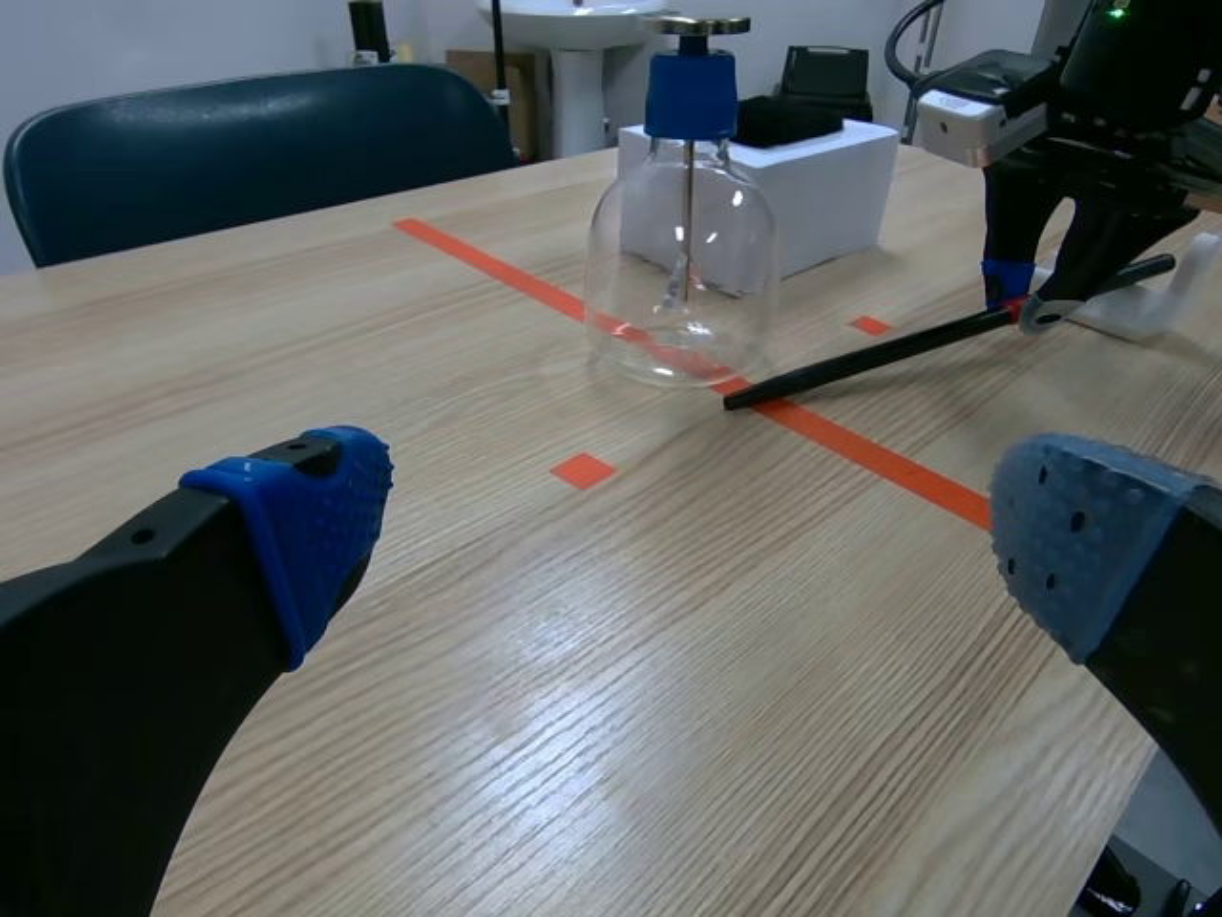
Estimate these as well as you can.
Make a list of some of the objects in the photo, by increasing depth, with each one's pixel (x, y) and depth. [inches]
- clear glass bottle: [682, 266], 13.3 in
- white plastic holder: [1131, 314], 16.4 in
- black cloth: [766, 123], 18.2 in
- white box: [827, 195], 18.5 in
- dark blue chair: [126, 172], 19.9 in
- cardboard box: [478, 67], 92.6 in

